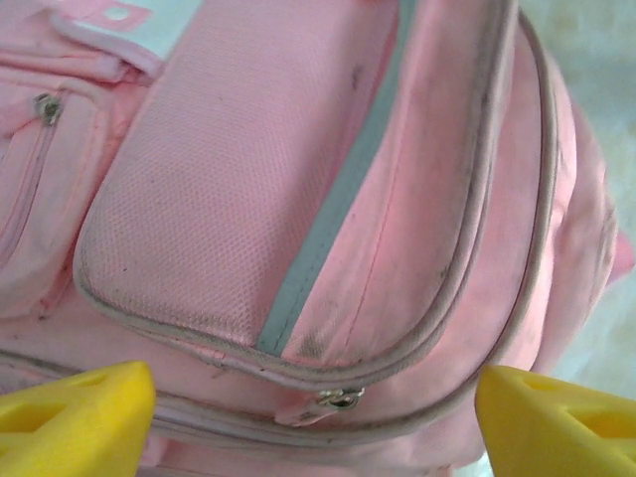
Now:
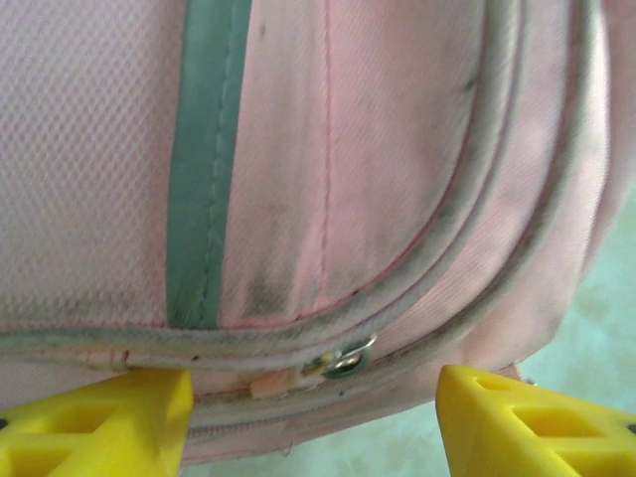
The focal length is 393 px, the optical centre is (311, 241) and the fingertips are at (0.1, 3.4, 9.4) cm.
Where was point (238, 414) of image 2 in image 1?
[256, 432]
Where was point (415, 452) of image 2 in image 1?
out of view
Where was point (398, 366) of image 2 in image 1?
[373, 434]
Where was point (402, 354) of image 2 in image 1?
[377, 425]
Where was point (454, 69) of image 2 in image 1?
[439, 263]
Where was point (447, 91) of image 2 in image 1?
[433, 272]
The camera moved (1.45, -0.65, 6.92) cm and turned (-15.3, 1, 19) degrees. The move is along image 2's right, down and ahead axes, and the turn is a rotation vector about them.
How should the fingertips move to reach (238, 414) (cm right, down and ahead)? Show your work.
Match in image 1: (256, 432)
Lens distortion: small
Without the rotation = (256, 432) rotated by (15.3, -1, -19) degrees = (297, 324)
Disparity in y = 324 - 414 = -90 px
Pixels from centre = 324 - 241 = 83 px
Depth = (focal length * move down - pixels from centre * move ahead) / disparity = (393 * (-0.65) - 83 * 6.92) / (-90) = (-255.45 - 574.36) / (-90) = -829.81 / (-90) = 9.2 cm
Right of the camera = (x - centre x) * depth / focal length = (238 - 311) * 9.2 / 393 = -1.7 cm
Down from the camera = (y - centre y) * depth / focal length = (414 - 241) * 9.2 / 393 = 4.0 cm
From the fingertips = (right, down, depth) - fingertips = (-1.7, 4.0, 9.2) - (0.1, 3.4, 9.4) = (-1.8, 0.6, -0.2) cm
Between the fingers? yes
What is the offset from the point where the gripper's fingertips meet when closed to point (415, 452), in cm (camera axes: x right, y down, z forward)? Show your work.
Match in image 1: out of view, so can't triangulate
Depth ~ 17.6 cm
Right of the camera ~ 4.7 cm
Down from the camera ~ 9.6 cm
From the fingertips = (right, down, depth) - fingertips = (4.7, 9.6, 17.6) - (0.1, 3.4, 9.4) = (4.6, 6.2, 8.2) cm
Between the fingers? no
